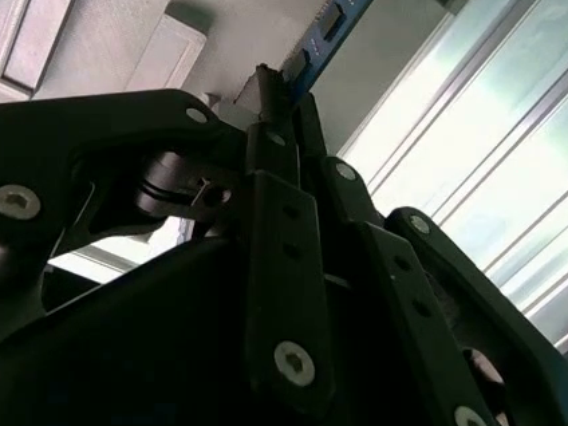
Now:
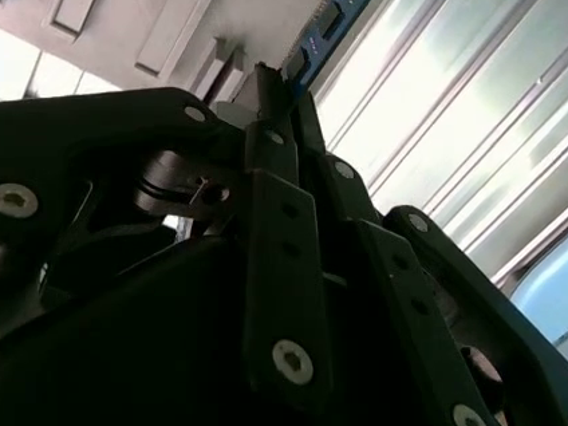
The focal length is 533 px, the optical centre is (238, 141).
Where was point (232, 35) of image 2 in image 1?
[228, 90]
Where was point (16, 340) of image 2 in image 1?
on the gripper
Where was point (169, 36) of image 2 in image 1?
hidden
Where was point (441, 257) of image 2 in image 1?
on the gripper
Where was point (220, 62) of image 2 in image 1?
hidden
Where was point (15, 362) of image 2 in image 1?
on the gripper
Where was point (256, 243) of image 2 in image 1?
on the gripper
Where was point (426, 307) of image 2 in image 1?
on the gripper
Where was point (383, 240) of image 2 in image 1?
on the gripper
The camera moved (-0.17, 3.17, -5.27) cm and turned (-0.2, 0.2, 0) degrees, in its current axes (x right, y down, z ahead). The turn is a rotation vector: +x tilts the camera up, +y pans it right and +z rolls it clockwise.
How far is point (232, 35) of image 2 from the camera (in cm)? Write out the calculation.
Same point in image 1: (228, 90)
Lens distortion: small
With the camera's turn undone = (228, 90) rotated by (0.2, -0.2, 0) degrees = (226, 88)
Parallax in y = 88 − 35 = 53 px
Pixels from centre = 88 − 141 = -53 px
Depth = (focal length × move down − pixels from centre × move ahead) ÷ parallax = (533 × 3.17 − (-53) × (-5.27)) ÷ 53 = (1689.61 − 279.31) ÷ 53 = 1410.3 ÷ 53 = 26.6 cm
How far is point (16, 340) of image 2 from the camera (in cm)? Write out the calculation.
Same point in image 1: it moves with the camera, so can't triangulate
Estimated depth ≈ 6.1 cm
